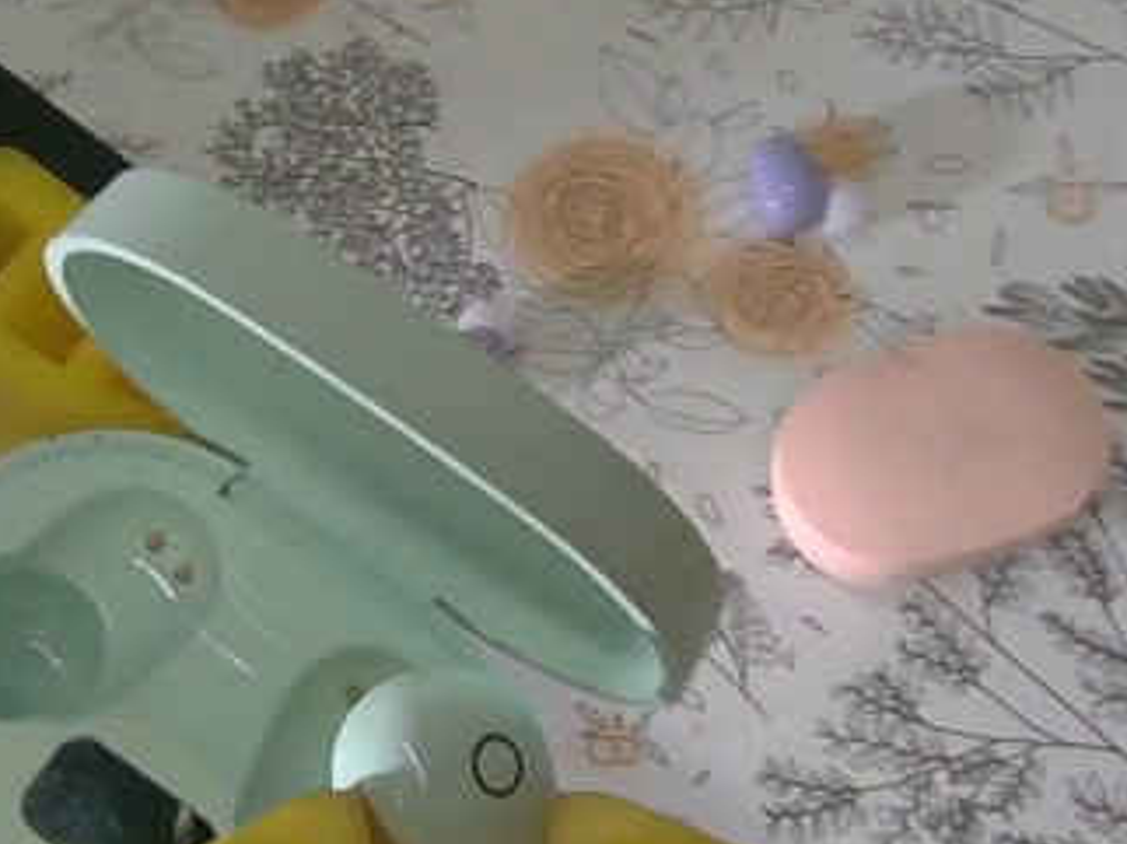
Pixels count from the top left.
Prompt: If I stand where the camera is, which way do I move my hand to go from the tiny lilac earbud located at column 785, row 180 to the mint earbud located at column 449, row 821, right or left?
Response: Left

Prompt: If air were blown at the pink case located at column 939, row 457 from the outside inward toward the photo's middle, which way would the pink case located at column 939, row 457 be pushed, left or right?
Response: Left

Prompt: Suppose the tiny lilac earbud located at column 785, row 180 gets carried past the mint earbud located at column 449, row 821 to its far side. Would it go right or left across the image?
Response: Left

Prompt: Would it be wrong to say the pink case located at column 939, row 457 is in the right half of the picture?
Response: No

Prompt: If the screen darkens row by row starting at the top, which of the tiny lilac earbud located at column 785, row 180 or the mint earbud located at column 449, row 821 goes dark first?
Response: The tiny lilac earbud

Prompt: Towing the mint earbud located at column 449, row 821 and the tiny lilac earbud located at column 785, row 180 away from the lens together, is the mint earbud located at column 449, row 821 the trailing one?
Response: Yes

